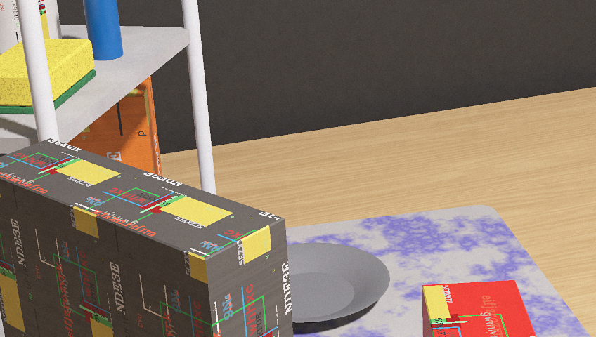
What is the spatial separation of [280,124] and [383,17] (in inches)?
7.87

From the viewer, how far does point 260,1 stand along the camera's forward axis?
1.44 m

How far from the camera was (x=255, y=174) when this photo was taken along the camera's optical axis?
1351 millimetres

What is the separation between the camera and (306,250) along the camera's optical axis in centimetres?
112.0

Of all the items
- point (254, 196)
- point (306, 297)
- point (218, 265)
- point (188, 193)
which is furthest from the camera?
point (254, 196)

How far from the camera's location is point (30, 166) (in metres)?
0.63

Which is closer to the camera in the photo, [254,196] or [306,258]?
[306,258]

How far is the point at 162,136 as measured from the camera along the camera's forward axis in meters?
1.47

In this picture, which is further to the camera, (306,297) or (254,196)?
(254,196)

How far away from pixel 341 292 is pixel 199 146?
0.637ft

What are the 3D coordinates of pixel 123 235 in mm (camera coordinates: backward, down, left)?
(-552, 33, 87)

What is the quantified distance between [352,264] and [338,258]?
0.02m

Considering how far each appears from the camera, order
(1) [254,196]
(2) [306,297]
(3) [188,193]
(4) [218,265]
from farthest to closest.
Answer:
(1) [254,196] > (2) [306,297] > (3) [188,193] > (4) [218,265]

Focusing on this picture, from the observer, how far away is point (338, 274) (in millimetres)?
1093

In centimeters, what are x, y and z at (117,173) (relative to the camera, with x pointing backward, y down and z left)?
(-61.3, 0.3, 10.0)

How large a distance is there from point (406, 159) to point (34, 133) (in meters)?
0.67

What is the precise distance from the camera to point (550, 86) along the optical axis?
5.233ft

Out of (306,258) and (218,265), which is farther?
(306,258)

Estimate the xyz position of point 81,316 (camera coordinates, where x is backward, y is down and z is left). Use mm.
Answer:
(-607, 81, 118)

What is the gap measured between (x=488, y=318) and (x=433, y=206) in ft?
1.81

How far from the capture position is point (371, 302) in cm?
101.0

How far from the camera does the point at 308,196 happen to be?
1.28 metres

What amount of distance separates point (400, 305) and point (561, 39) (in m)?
0.67
